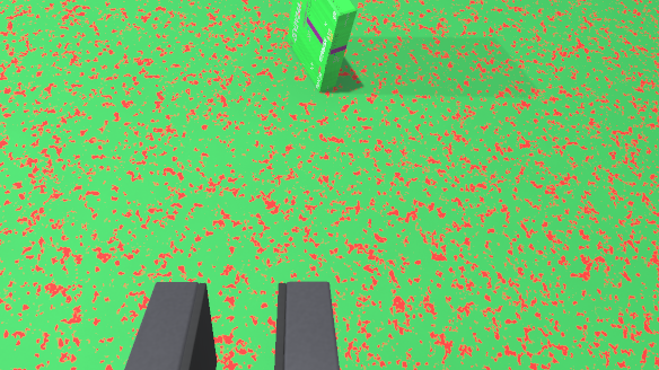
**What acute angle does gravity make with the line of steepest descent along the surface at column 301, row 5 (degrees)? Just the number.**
0

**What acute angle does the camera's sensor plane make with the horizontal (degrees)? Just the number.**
26

